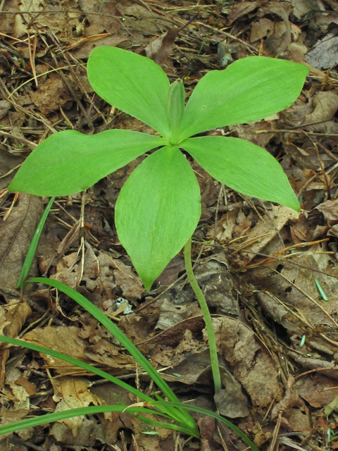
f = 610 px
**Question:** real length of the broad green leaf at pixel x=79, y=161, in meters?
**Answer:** 0.078 m.

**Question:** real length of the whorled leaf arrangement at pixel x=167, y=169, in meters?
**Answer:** 0.153 m.

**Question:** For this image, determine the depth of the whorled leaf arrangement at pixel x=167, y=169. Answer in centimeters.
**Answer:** 30.1 cm.

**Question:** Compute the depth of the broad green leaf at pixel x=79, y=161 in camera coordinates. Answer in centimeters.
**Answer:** 30.1 cm.

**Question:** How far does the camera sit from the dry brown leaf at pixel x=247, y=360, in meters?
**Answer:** 0.383 m.

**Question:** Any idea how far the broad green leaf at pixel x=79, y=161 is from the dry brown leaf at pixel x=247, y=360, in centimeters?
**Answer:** 17.2 cm.

